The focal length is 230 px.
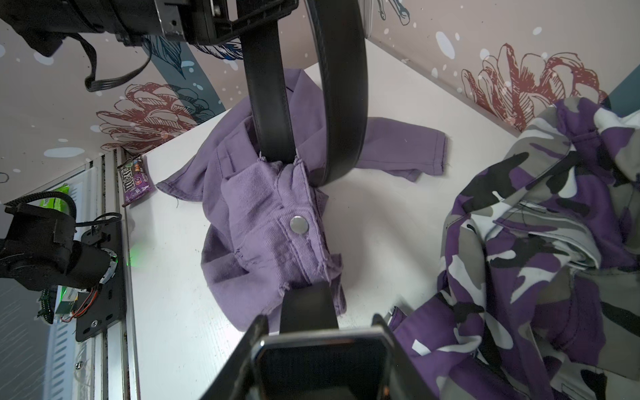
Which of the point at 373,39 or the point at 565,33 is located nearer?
the point at 565,33

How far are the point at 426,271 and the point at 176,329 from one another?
1.253ft

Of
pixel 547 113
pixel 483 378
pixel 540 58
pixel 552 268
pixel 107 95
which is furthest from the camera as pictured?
pixel 107 95

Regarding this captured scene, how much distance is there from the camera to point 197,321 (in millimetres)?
343

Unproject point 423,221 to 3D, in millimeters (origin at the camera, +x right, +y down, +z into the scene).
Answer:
(166, 31, 363)

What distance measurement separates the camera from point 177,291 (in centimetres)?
37.0

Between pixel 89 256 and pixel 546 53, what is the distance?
2.611ft

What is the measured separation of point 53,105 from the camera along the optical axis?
0.456 meters

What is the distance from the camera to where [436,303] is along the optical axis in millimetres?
274

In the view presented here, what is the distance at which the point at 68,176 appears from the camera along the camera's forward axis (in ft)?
1.767

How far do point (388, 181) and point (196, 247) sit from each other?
0.361 meters

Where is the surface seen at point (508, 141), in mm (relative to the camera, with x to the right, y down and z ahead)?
(342, -100, 410)

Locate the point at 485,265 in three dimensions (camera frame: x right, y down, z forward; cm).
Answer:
(20.4, 7.5, 28.0)

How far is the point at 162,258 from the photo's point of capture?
40.3 centimetres

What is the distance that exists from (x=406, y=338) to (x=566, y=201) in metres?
0.244

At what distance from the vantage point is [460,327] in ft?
0.798

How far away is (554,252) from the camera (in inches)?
8.45

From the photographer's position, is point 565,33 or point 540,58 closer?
point 565,33

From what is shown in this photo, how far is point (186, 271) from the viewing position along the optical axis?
0.384 metres

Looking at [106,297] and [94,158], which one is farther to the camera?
[94,158]

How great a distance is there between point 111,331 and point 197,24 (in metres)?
0.437

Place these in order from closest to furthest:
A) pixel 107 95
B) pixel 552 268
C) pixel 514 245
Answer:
pixel 552 268 → pixel 514 245 → pixel 107 95

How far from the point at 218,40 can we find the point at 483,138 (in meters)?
0.455
